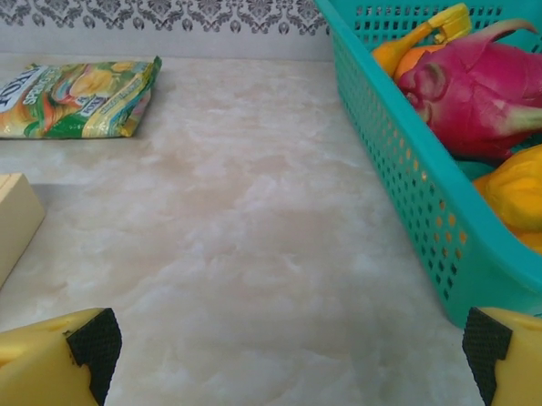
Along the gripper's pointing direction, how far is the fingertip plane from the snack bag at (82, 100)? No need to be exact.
26 cm

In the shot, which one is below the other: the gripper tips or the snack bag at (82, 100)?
the gripper tips

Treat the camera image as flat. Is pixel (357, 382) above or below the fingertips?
below

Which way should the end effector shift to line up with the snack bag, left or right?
left

